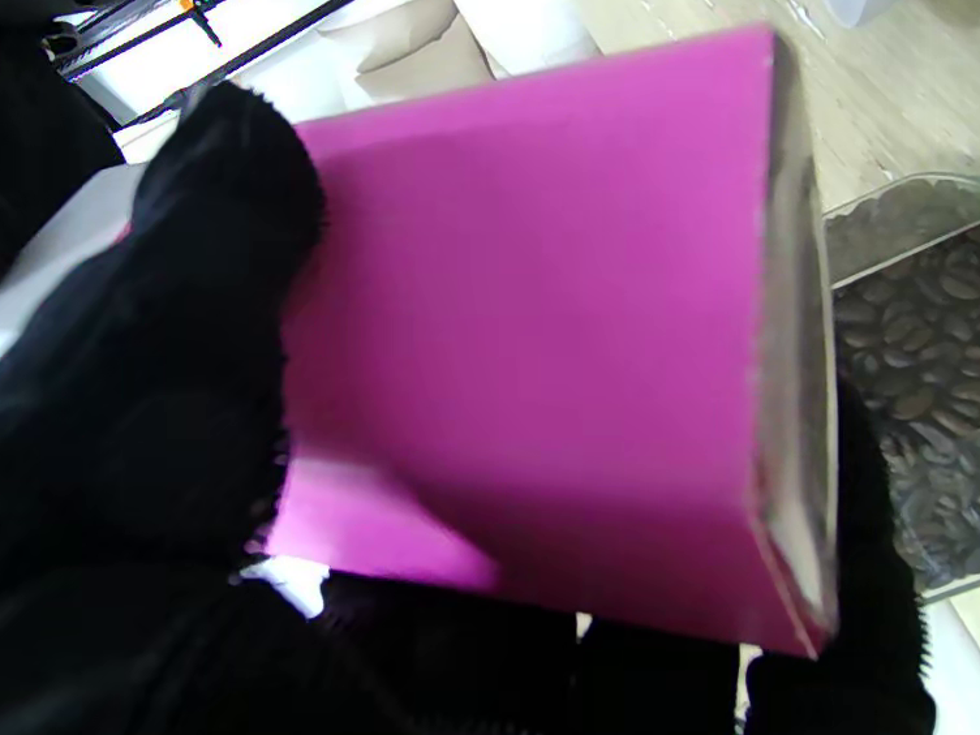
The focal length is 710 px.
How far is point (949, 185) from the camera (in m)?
0.213
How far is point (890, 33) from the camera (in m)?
0.239
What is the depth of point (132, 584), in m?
0.055
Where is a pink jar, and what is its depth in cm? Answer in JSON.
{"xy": [527, 336], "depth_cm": 8.1}
